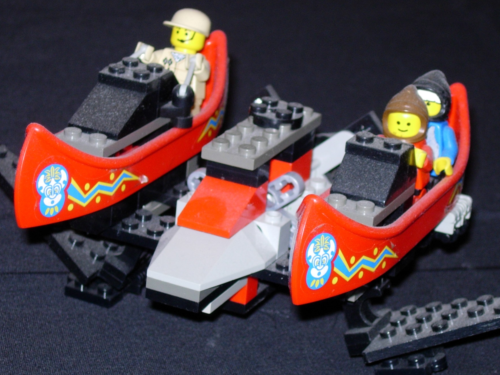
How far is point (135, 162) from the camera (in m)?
0.56
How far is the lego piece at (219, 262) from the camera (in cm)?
53.8
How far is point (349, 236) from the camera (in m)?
0.53
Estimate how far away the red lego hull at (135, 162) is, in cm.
57.1
